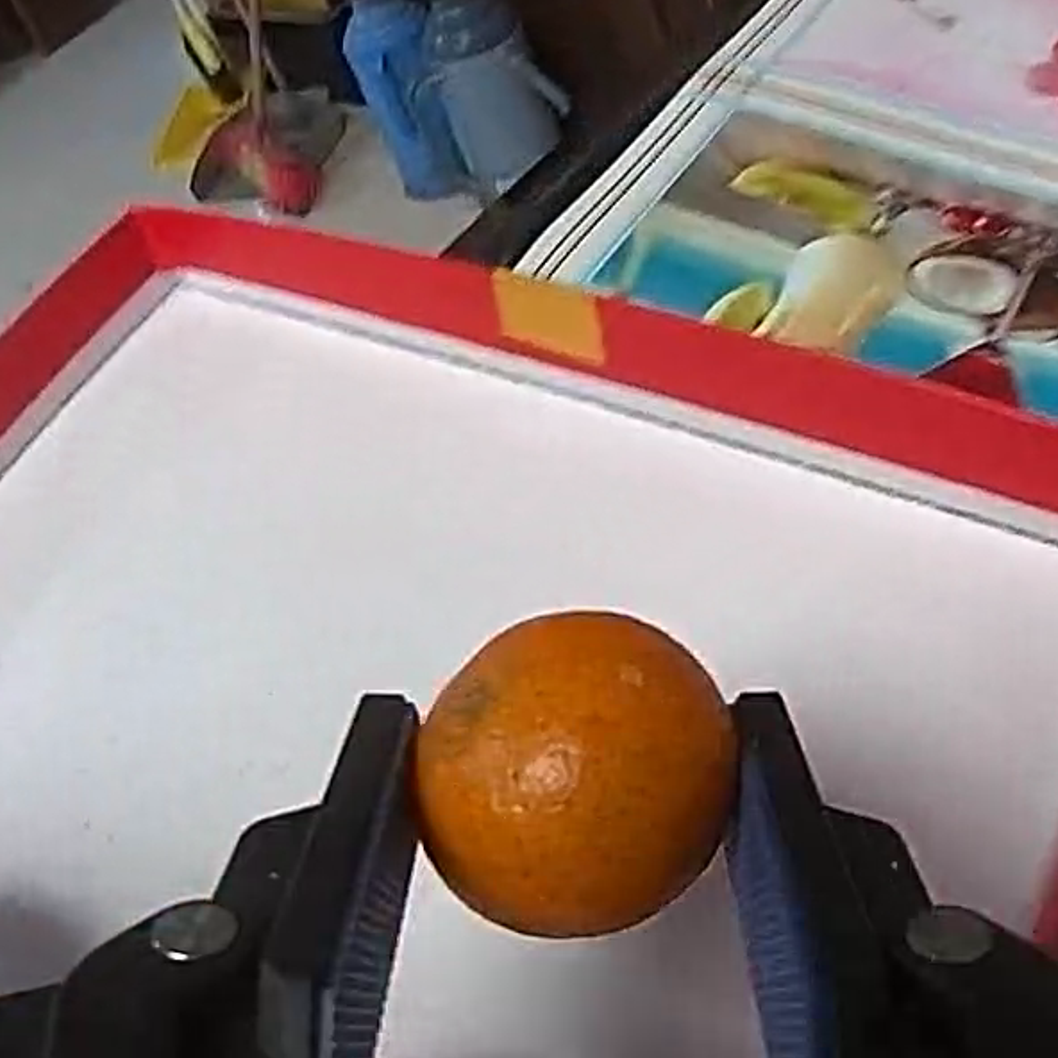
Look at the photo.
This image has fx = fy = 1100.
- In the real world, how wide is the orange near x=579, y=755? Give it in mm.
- 34 mm.
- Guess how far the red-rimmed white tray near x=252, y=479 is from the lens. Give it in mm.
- 233 mm.
